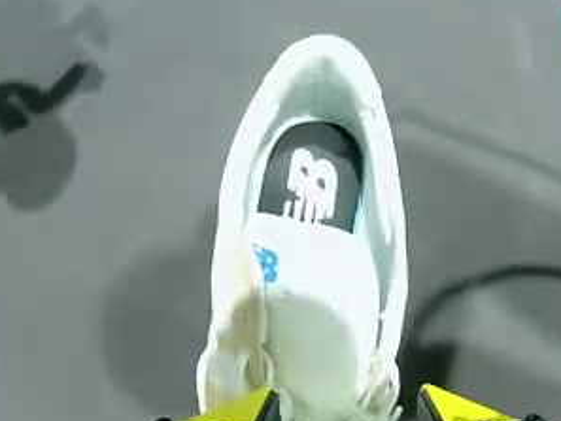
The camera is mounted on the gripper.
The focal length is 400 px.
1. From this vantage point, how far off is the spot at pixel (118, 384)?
0.235 m
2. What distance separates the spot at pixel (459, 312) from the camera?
0.247 m
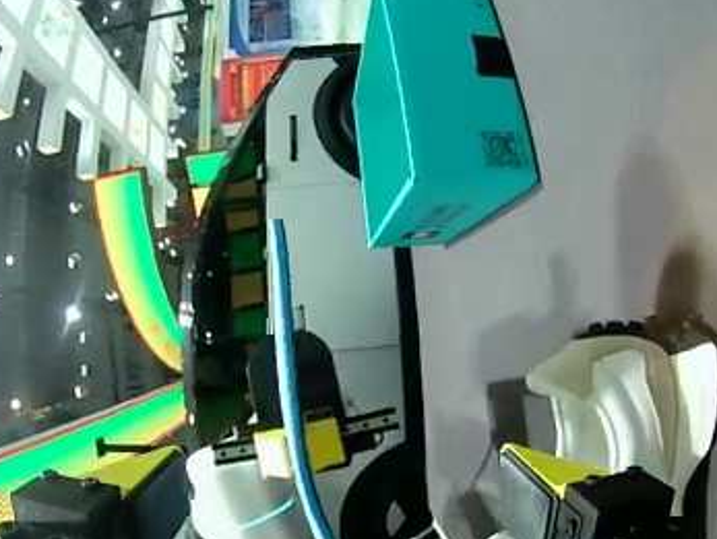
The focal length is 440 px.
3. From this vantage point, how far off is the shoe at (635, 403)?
0.200 m
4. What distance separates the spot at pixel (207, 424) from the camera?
2.623 m
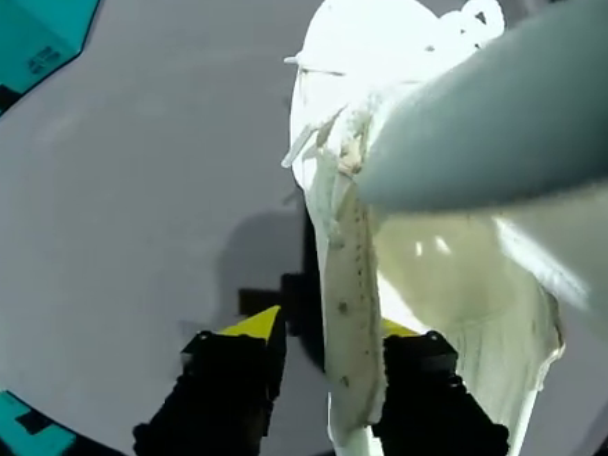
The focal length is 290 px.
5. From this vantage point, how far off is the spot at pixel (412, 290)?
0.159 m
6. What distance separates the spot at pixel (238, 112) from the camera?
0.175 m
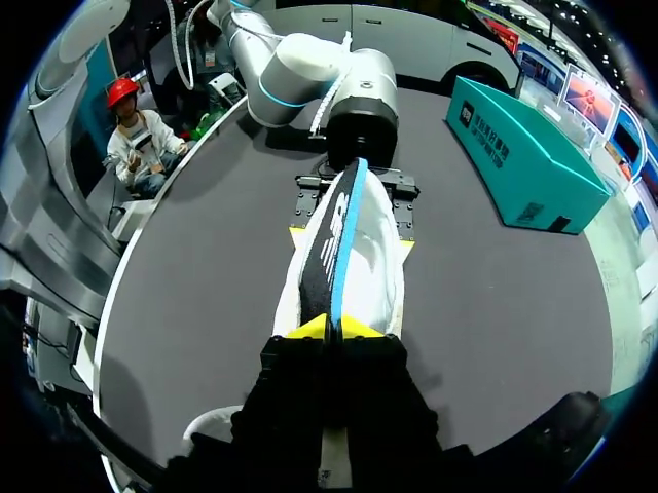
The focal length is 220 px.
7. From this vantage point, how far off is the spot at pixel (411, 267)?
0.240 m
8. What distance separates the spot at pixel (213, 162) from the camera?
0.383 m
